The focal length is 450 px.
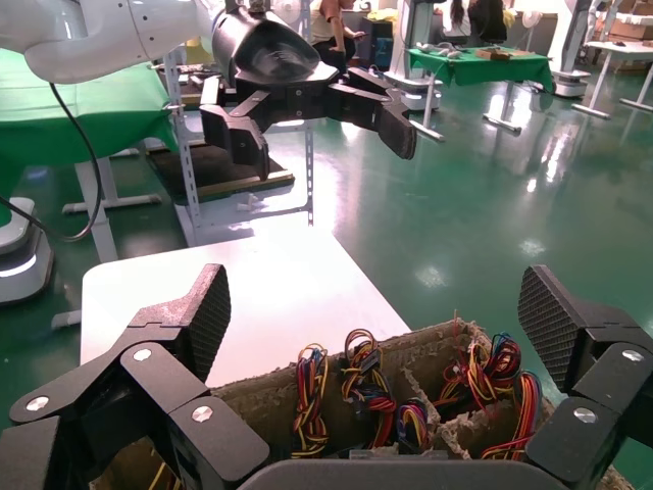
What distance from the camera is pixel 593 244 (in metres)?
2.284

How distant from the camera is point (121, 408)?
9.4 cm

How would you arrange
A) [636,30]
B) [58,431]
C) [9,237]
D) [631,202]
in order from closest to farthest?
[58,431], [9,237], [631,202], [636,30]

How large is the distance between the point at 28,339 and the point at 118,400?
168.3 cm

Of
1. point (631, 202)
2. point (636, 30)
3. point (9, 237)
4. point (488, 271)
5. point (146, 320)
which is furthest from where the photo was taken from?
point (636, 30)

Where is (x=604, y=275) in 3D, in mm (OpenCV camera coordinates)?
(1331, 144, 2062)

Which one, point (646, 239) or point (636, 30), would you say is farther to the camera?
point (636, 30)

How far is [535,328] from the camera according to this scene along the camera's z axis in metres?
0.130

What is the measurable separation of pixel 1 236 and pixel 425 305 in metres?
1.555

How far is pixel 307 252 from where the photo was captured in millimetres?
953

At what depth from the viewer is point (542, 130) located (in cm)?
367.6

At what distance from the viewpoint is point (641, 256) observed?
219.5cm

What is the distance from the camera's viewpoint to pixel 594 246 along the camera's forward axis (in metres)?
2.272

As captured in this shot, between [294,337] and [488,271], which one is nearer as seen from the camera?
[294,337]

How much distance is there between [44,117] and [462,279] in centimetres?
162.9

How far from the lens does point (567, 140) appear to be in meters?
3.508

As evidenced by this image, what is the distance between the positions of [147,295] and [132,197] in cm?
144.1

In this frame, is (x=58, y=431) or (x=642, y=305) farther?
(x=642, y=305)

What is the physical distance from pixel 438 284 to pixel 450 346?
1535 millimetres

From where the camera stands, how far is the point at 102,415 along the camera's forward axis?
9.1 cm

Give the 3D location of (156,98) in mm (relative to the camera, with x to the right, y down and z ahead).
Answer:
(-495, -428, 1320)

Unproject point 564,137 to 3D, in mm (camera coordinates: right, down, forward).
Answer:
(1956, -884, 3564)

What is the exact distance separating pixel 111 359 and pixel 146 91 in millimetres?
1449
